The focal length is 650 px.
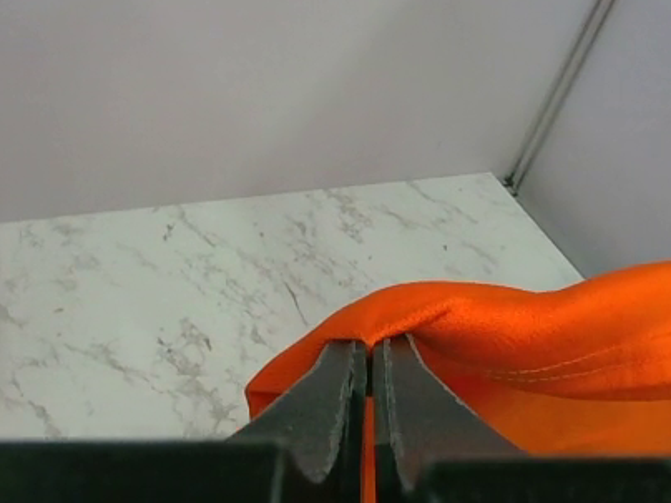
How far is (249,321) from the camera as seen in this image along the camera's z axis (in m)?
0.879

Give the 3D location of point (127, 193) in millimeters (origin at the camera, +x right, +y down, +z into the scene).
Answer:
(-300, -84, 960)

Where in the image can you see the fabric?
(583, 346)

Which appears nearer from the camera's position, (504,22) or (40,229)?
(40,229)

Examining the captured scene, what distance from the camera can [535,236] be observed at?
1.158 meters

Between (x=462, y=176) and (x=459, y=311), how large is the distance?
1.135 metres

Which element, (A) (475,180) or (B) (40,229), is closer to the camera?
(B) (40,229)

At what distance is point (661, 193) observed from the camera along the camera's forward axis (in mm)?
1023

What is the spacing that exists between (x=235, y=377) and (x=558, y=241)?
72.0 cm

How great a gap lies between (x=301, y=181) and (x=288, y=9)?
0.311 metres

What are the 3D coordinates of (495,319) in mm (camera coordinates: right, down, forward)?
(37, 16, 149)

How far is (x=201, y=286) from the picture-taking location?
2.968 feet

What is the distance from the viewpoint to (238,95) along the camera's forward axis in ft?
3.007

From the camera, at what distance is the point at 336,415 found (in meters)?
0.085

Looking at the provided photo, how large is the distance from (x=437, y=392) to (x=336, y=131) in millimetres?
969

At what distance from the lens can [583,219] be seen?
1.174 m

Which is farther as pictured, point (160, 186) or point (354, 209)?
point (354, 209)

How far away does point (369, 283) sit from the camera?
978 mm
